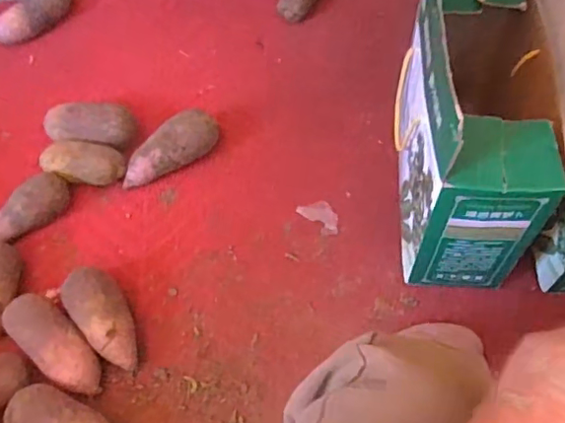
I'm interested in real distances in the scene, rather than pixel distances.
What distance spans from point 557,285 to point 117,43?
856 mm

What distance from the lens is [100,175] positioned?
885mm

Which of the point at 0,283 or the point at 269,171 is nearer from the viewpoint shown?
the point at 0,283

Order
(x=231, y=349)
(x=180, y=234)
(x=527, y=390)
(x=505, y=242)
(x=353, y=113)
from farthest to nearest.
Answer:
1. (x=353, y=113)
2. (x=180, y=234)
3. (x=231, y=349)
4. (x=505, y=242)
5. (x=527, y=390)

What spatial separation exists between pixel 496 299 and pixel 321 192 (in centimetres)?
30.6

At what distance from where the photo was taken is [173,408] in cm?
73.9

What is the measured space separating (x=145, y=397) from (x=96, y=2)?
29.81 inches

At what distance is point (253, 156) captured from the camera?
0.939 meters

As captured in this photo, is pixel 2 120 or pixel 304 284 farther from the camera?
pixel 2 120

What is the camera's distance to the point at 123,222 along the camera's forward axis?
2.873ft

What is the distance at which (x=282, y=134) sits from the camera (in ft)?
3.145

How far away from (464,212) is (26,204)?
0.632m

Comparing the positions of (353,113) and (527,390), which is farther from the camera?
(353,113)

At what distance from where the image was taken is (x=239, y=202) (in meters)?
0.893

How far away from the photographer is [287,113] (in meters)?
0.982

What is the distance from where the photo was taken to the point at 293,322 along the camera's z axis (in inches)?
31.35

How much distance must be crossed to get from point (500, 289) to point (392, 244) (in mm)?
165

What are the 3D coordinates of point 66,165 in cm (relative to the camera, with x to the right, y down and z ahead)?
(-34.0, -7.3, 89.0)

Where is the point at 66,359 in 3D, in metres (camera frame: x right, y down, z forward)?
(-0.285, 0.195, 0.734)

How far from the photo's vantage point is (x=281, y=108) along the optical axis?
98.9 cm

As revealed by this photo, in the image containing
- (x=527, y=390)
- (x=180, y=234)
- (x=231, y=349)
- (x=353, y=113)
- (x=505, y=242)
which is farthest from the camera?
(x=353, y=113)

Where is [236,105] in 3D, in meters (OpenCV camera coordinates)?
(-0.081, -0.186, 0.992)

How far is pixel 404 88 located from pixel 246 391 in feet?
1.518
